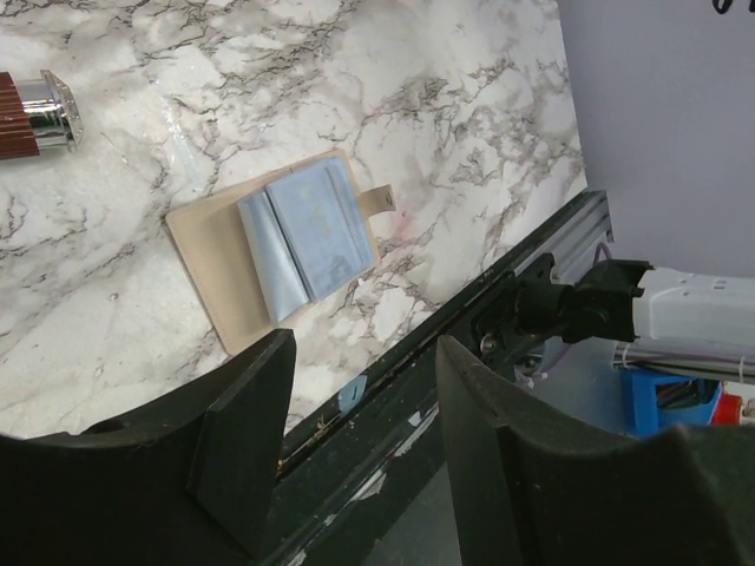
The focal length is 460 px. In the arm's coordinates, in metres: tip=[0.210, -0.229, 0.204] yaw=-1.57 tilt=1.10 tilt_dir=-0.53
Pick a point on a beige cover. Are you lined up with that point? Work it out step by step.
Beige cover: at (208, 232)
Spot straight below the gripper: (156, 320)
Offset right in the picture ≈ 0.030 m
Offset up in the picture ≈ 0.057 m
Picture right, in the arm's axes = (cos(yaw), sin(yaw)) = (cos(-1.57), sin(-1.57)) = (0.001, -1.000)
Picture up, in the arm's axes = (-sin(yaw), cos(yaw)) = (1.000, 0.001)
Move = offset right × picture right + offset up × picture up = 0.030 × (0.001, -1.000) + 0.057 × (1.000, 0.001) = (0.057, -0.030) m
Goal = tip + move = (0.210, -0.229) + (0.057, -0.030) = (0.267, -0.259) m
Distance to move = √(0.057² + (-0.030)²) = 0.064 m
Lined up (within 0.02 m)? 0.064 ≥ 0.02, so no
